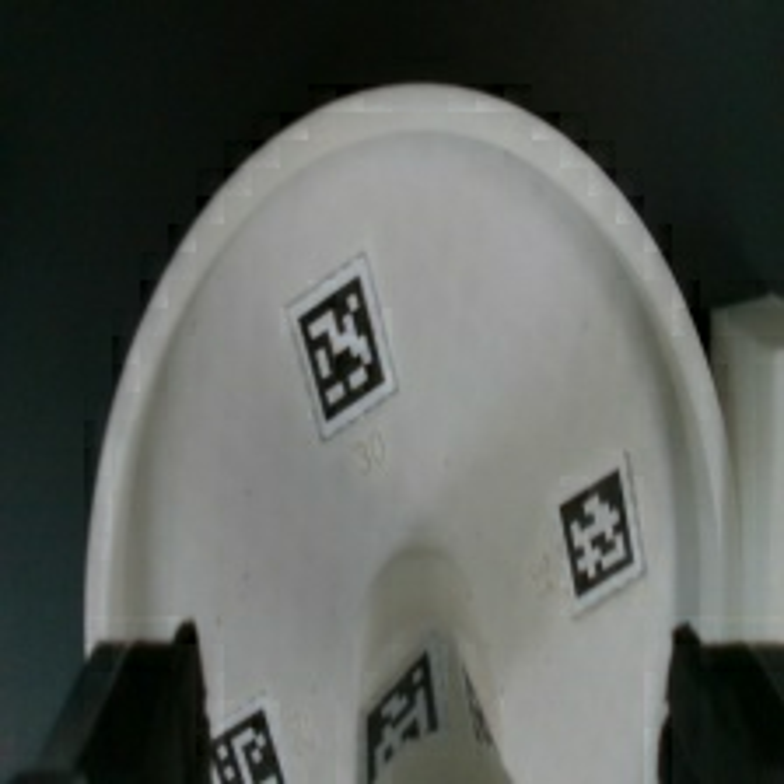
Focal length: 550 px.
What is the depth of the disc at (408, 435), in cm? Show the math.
Real span ~ 17.4 cm
Endpoints: (110, 435), (719, 435)
Span in the image = 719 - 110 = 609 px
Distance from the camera = focal length * real span / span in the image = 550 * 17.4 / 609 = 15.7 cm
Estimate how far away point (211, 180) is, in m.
0.159
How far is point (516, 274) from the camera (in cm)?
16.3
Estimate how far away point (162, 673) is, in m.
0.075
